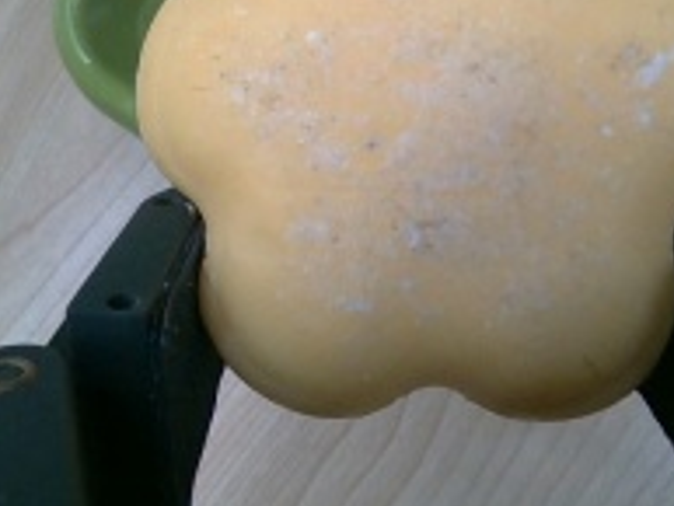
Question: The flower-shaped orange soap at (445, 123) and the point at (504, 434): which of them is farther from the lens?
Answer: the point at (504, 434)

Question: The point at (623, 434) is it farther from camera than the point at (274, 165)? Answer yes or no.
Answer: yes

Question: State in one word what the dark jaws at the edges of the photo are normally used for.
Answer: Gripping

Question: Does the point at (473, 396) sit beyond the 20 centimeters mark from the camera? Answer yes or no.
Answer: no

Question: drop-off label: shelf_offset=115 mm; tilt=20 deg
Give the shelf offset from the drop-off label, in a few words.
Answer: 115 mm

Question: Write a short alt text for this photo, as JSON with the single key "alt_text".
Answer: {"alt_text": "Close-up of a lobed, yellow-orange object with a scuffed, speckled face between dark gripper fingers, with part of a green dish behind it on a pale wood-grain surface."}

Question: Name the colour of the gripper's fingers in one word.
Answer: Black

